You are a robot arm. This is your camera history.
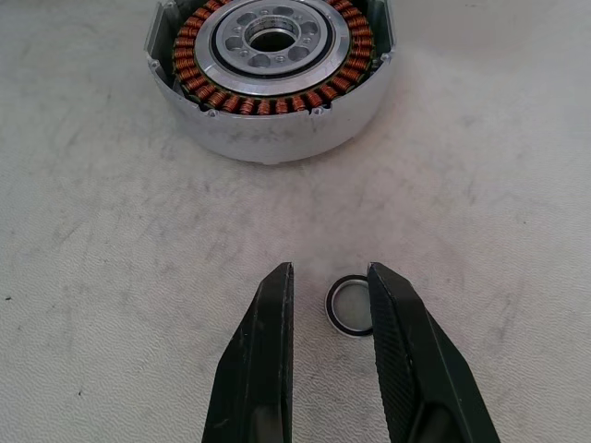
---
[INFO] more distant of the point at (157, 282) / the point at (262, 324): The point at (157, 282).
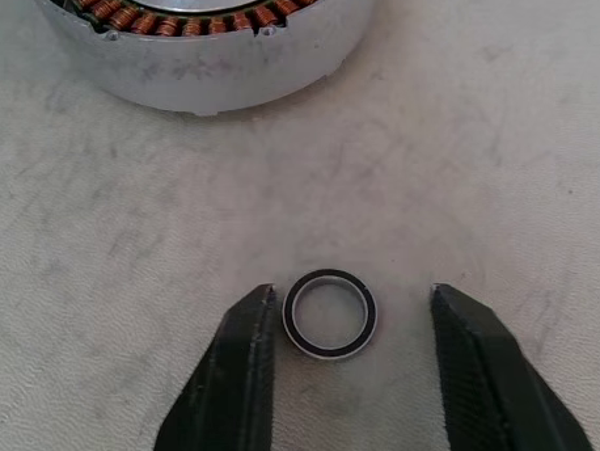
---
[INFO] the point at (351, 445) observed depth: 10.2 cm.
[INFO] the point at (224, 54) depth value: 11.5 cm.
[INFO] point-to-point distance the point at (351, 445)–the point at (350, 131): 7.7 cm.
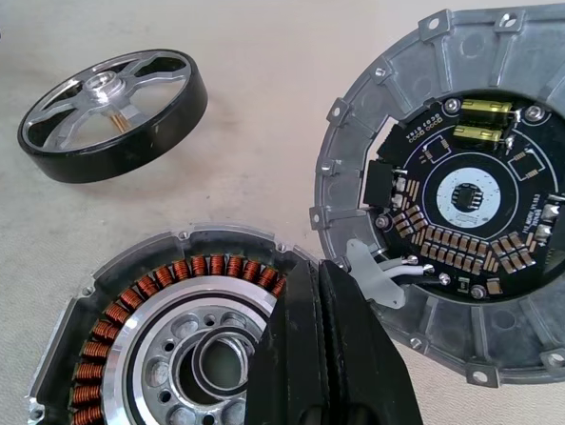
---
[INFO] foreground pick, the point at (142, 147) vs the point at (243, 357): The point at (243, 357).
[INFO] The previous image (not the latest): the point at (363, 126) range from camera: 13.7 cm.
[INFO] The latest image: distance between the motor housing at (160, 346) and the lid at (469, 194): 9.7 cm.
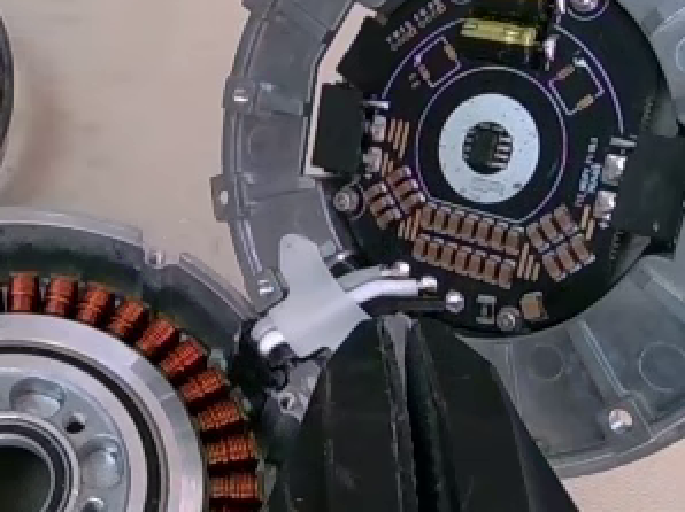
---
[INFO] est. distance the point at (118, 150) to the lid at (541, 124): 11.3 cm.
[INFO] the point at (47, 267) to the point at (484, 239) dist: 7.5 cm.
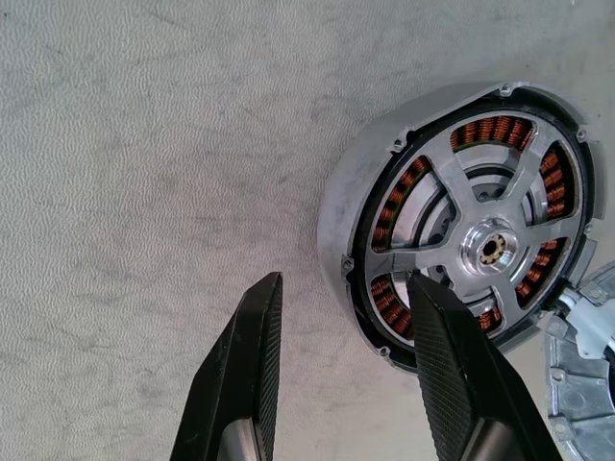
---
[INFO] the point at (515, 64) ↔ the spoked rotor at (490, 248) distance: 8.3 cm.
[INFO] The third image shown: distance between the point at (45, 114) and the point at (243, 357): 14.5 cm.
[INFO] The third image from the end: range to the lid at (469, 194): 9.8 cm.
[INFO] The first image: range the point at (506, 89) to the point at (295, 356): 14.2 cm.
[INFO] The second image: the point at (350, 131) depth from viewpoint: 13.7 cm.
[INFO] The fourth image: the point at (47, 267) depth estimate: 15.4 cm.
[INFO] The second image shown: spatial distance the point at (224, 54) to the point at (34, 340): 7.6 cm.
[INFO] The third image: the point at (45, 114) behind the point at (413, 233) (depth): 6.1 cm.
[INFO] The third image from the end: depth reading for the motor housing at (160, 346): 11.1 cm.
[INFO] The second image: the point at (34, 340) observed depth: 11.2 cm.
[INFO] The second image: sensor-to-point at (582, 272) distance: 11.8 cm.
